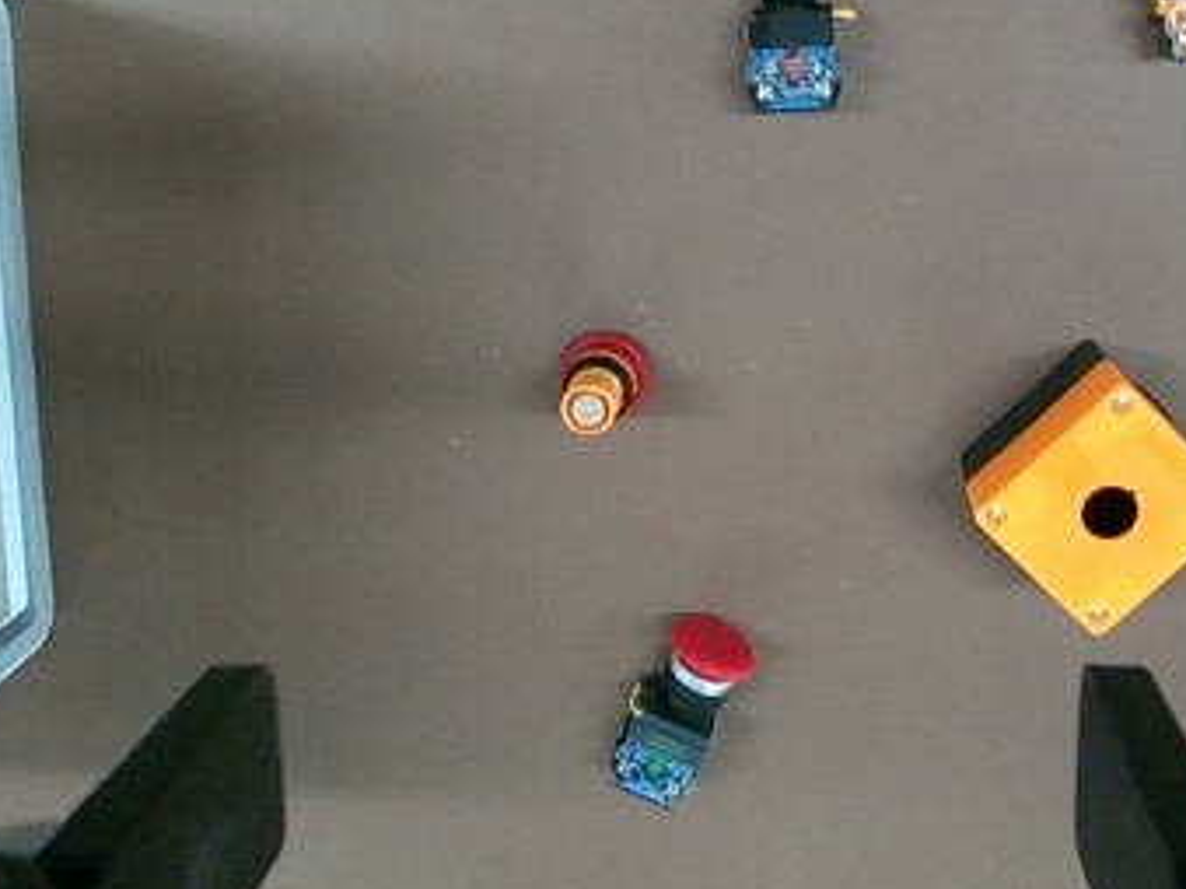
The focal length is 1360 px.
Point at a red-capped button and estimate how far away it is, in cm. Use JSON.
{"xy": [718, 652], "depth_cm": 57.2}
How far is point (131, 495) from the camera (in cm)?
58.7
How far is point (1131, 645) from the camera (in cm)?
59.4
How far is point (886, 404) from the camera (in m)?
0.572
